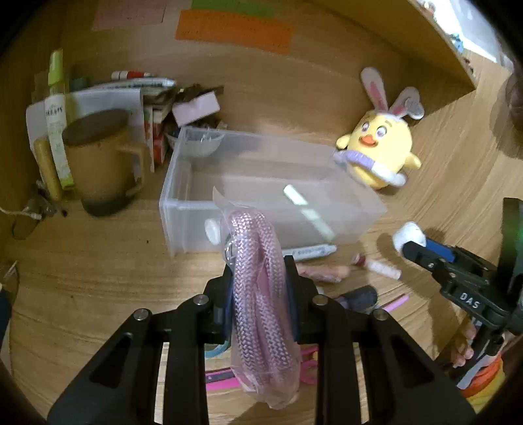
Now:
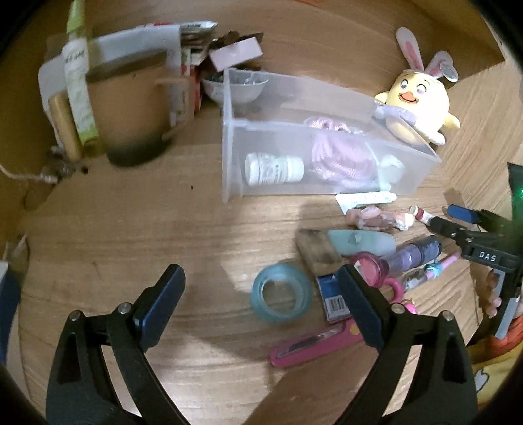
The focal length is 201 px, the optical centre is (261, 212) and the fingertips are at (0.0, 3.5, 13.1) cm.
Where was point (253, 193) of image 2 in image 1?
[195, 251]
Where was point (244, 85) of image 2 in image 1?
[201, 142]
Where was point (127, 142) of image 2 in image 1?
[97, 197]
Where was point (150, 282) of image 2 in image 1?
[113, 317]
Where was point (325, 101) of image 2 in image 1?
[281, 152]
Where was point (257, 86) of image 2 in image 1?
[213, 142]
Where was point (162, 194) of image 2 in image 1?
[124, 246]
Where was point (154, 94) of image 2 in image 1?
[116, 160]
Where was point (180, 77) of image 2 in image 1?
[137, 146]
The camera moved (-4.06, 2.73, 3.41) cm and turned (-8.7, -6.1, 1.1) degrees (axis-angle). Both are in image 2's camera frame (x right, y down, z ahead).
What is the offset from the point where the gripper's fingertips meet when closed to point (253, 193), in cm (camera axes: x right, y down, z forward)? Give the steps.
Same point in image 1: (195, 251)
Lens distortion: too large to triangulate
Estimated depth ≈ 17.9 cm
Right of the camera = (x − centre x) × depth / focal length = (253 − 261) × 17.9 / 201 = -0.7 cm
Down from the camera = (y − centre y) × depth / focal length = (193 − 212) × 17.9 / 201 = -1.7 cm
From the fingertips = (right, down, depth) − fingertips = (-0.7, -1.7, 17.9) − (0.0, 3.5, 13.1) = (-0.7, -5.2, 4.8) cm
Between the fingers? no
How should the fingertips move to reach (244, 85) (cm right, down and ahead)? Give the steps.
Same point in image 1: (201, 142)
Lens distortion: too large to triangulate
Estimated depth ≈ 23.1 cm
Right of the camera ≈ -2.3 cm
Down from the camera ≈ -17.0 cm
From the fingertips = (right, down, depth) − fingertips = (-2.3, -17.0, 23.1) − (0.0, 3.5, 13.1) = (-2.3, -20.5, 10.0) cm
Between the fingers? no
